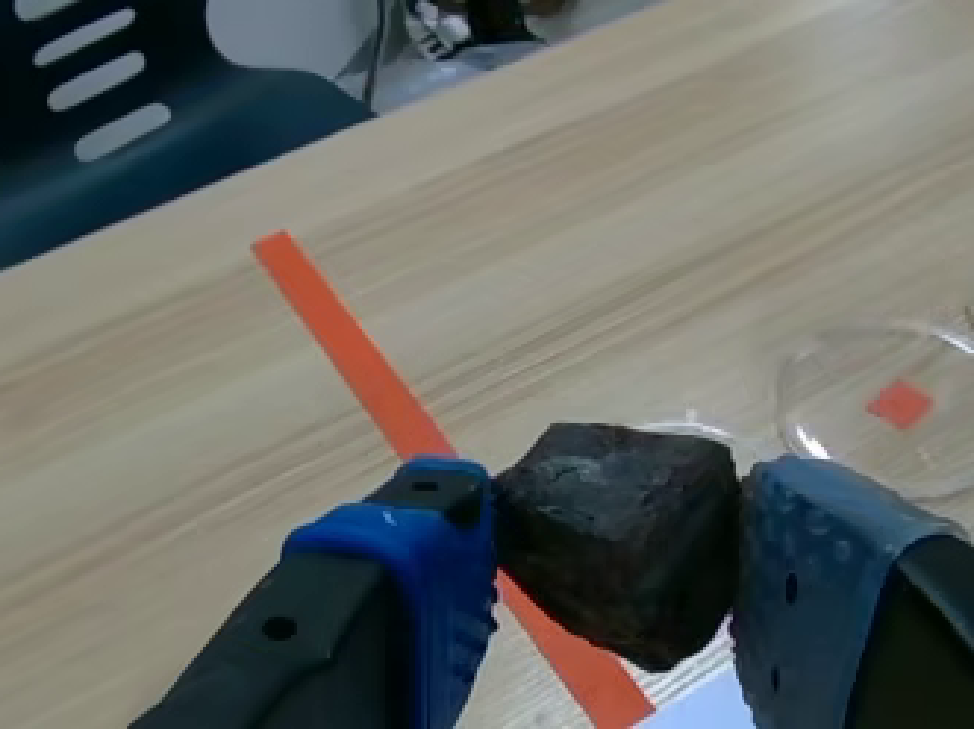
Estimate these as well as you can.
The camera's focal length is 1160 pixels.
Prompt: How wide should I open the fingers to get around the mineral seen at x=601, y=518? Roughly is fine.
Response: 3 centimeters.

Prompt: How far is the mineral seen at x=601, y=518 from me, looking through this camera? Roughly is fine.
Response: 13 centimeters.

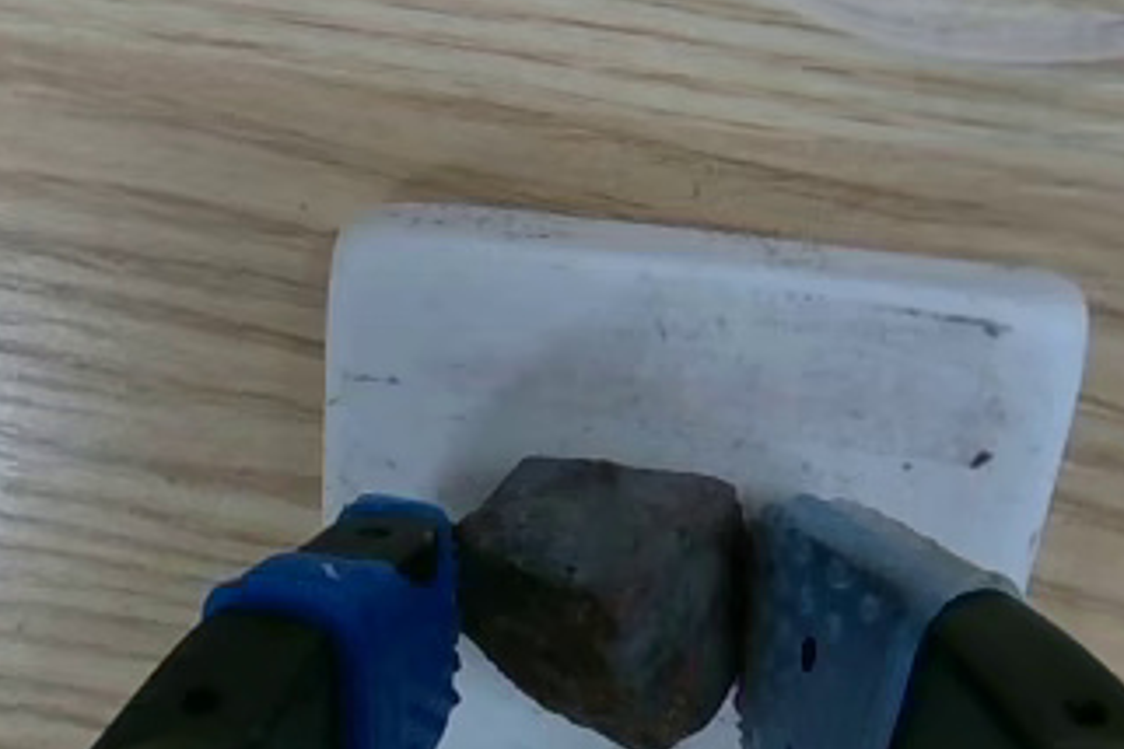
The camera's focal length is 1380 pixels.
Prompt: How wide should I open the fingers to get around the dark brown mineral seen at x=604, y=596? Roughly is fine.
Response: 3 centimeters.

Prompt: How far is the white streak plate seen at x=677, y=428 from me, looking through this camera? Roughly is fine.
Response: 12 centimeters.

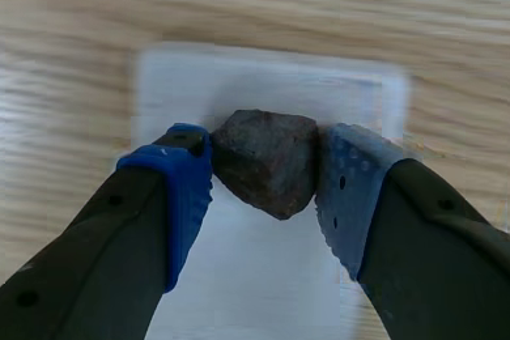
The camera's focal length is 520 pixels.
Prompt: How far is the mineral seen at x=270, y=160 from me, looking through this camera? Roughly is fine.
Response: 13 centimeters.

